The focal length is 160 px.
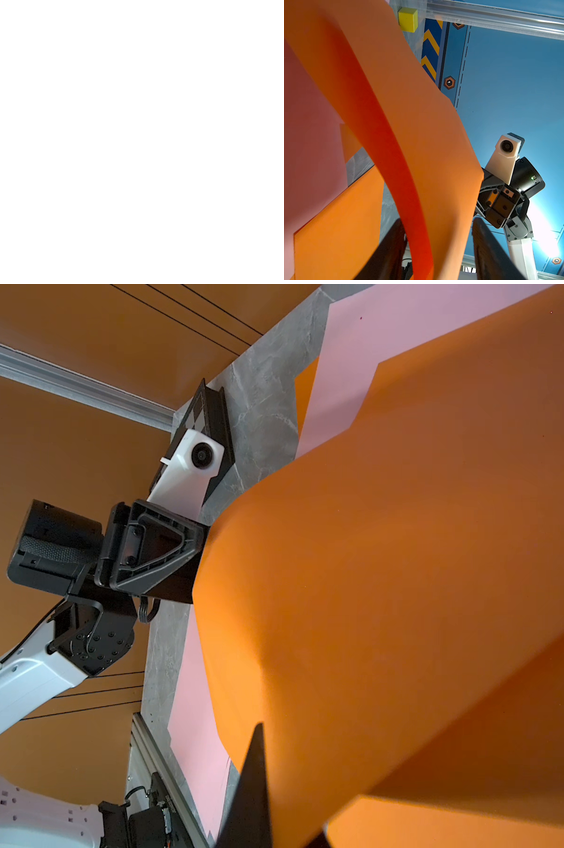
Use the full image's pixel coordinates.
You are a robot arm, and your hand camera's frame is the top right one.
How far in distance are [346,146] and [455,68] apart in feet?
1.651

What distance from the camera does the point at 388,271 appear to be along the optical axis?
6.7 cm

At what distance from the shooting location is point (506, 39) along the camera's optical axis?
52.4 centimetres

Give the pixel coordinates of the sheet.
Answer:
(404,145)

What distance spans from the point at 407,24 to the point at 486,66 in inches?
14.69

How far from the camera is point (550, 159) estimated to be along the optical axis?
0.601 m

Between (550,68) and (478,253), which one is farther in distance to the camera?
(550,68)

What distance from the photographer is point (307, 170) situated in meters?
0.166

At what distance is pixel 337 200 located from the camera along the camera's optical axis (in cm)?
22.0

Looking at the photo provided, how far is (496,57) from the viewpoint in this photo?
1.789ft

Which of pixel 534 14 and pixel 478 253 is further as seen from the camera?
pixel 534 14

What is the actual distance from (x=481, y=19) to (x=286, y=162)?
2.048 ft

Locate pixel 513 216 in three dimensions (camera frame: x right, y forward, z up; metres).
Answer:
(0.194, 0.319, -0.153)

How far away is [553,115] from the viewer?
554 millimetres

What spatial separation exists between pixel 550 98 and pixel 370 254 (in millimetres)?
740

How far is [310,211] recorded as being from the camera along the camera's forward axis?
179 mm

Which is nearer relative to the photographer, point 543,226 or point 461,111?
point 461,111

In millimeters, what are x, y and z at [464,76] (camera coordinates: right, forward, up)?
(158, 586, 229)

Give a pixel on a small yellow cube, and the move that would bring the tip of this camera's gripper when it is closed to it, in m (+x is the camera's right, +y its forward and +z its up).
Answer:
(407, 19), offset (-0.040, 0.204, 0.263)
